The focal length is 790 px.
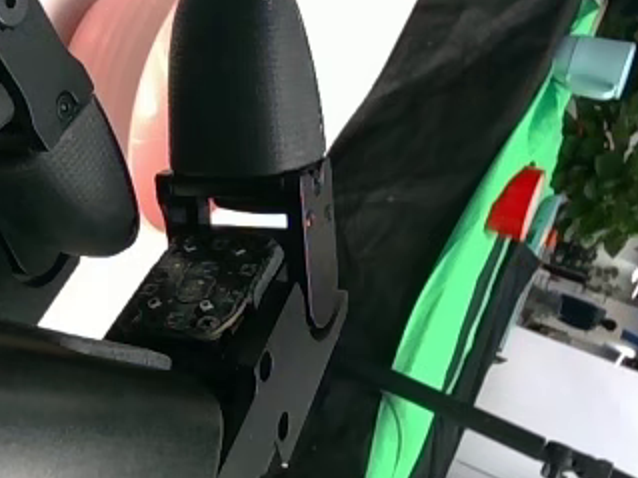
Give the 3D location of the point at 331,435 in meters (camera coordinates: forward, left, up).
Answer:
(1.019, -0.013, -0.248)

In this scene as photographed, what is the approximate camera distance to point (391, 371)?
0.997m

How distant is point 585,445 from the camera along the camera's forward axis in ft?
5.902

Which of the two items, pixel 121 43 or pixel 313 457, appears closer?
pixel 121 43

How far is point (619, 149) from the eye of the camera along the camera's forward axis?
2956mm

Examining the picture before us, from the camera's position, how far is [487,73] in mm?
975

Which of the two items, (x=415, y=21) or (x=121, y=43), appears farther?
(x=415, y=21)

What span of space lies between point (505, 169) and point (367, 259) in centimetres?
19.6

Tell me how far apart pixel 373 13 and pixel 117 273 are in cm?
32.5

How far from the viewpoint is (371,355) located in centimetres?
98.4

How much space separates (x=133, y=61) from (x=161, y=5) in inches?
0.98

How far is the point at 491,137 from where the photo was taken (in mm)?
948

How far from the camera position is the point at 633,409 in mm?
1806

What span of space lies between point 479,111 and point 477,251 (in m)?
0.169

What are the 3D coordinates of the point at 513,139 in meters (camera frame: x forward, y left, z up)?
(0.951, -0.226, 0.118)

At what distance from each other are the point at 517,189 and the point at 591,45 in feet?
0.734

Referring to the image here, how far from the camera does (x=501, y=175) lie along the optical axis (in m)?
0.955

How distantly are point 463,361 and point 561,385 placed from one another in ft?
2.262

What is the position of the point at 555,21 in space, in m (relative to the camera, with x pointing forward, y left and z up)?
(0.999, -0.291, 0.271)

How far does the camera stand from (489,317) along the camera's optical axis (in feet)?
4.389
